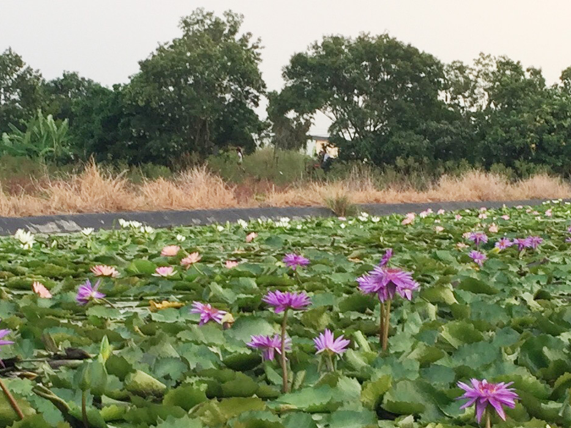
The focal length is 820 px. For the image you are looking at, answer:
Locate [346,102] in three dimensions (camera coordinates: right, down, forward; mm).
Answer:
(1863, -3409, 24952)

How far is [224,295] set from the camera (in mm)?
2506

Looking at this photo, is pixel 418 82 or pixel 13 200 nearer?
pixel 13 200

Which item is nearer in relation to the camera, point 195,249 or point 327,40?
point 195,249

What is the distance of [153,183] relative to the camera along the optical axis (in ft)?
33.9

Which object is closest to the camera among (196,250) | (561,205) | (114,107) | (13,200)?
(196,250)

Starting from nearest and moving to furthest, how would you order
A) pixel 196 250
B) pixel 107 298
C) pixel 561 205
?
pixel 107 298, pixel 196 250, pixel 561 205

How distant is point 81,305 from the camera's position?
2.34 m

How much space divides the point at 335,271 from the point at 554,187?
53.4ft

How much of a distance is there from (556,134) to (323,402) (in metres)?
24.7

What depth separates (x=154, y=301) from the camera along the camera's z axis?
2.54m

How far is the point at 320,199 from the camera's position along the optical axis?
1105 centimetres

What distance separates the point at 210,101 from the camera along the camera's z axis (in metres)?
21.2

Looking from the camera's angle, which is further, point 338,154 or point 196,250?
point 338,154

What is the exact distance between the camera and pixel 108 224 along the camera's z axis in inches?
307

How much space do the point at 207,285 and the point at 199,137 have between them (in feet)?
64.3

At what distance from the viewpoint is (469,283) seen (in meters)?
2.60

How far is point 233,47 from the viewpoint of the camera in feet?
71.2

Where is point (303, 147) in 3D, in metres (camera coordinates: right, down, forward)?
(0.71, -2.69, 32.77)

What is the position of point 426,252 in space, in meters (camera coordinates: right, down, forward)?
(0.74, 0.20, 4.32)

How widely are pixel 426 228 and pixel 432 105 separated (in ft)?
66.2

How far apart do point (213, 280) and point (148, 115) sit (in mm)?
19075

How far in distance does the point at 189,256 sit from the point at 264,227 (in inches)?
132
